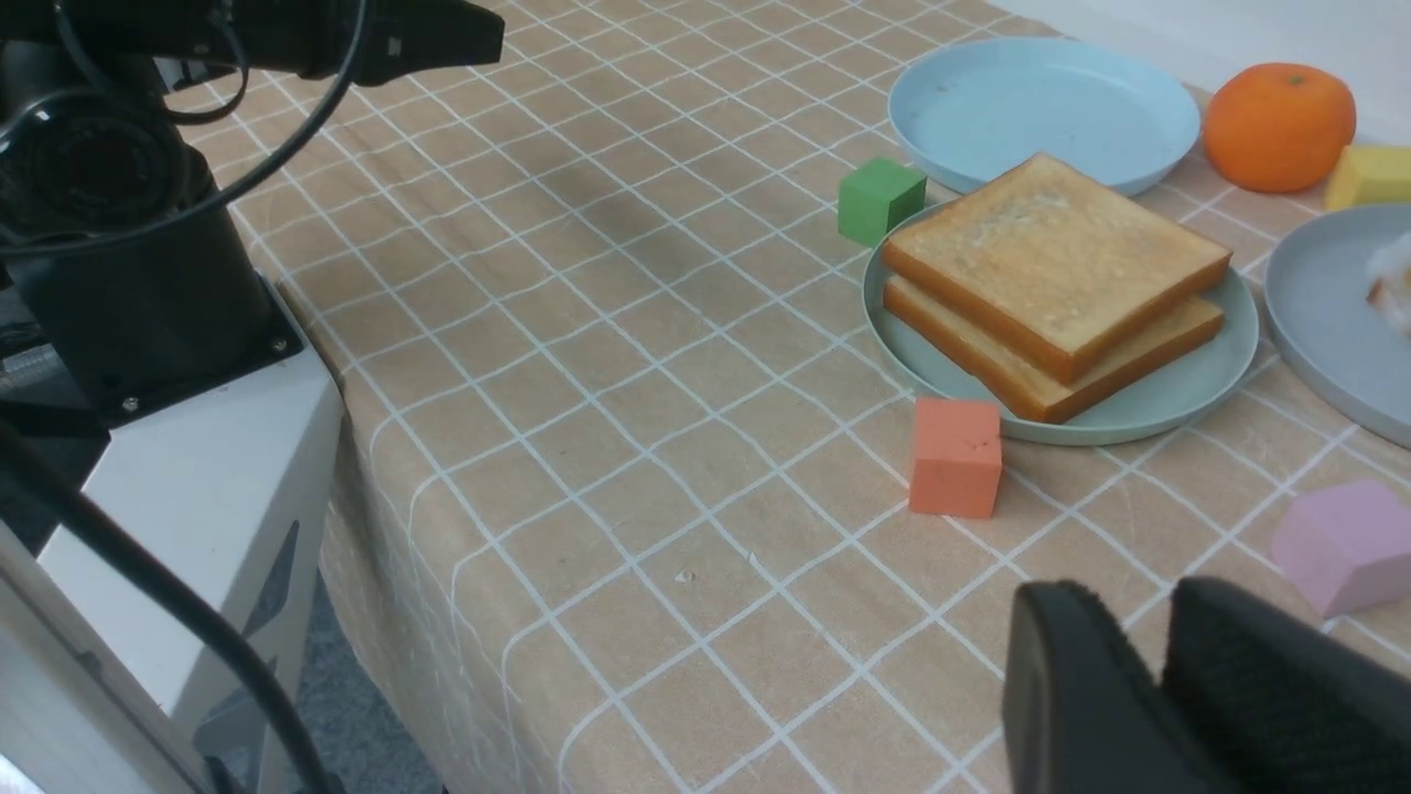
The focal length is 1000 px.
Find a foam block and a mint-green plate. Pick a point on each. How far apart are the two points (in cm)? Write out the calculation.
Foam block: at (1339, 549), depth ≈ 36.5 cm
Mint-green plate: at (1187, 387), depth ≈ 46.9 cm
Difference in the image plane ≈ 6.2 cm
Depth difference = 46.9 − 36.5 = 10.4 cm
Straight-line distance = √(difference in the image plane² + depth difference²) = √(6.2² + 10.4²) = 12.1 cm
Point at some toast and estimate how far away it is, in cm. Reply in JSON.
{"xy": [1055, 263], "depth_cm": 47.1}
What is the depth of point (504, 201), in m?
0.614
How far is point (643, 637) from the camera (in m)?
0.391
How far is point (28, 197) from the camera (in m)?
0.397
